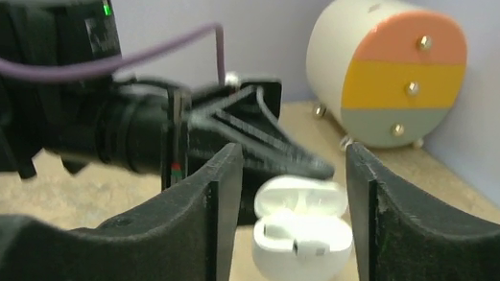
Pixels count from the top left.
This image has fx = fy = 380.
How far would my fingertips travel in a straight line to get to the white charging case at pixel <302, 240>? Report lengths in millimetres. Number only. 49
